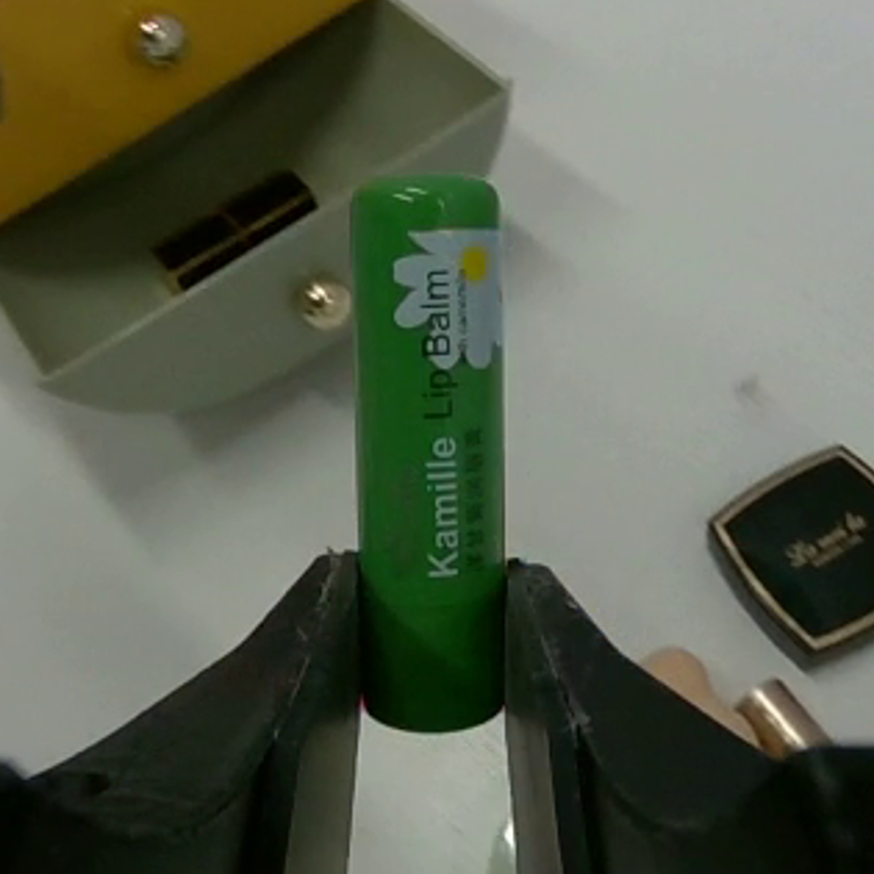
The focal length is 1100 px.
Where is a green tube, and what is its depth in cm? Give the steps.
Position in the image: (425, 228)
Opposite edges: (426, 179), (431, 731)
Span in the image = √((431 - 426)² + (731 - 179)²) = 552 px
Real span ≈ 6.7 cm
Distance from the camera = focal length × real span / span in the image = 1100 × 6.7 / 552 = 13.4 cm
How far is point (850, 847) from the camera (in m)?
0.032
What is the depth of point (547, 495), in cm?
43.7
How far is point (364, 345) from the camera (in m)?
0.132
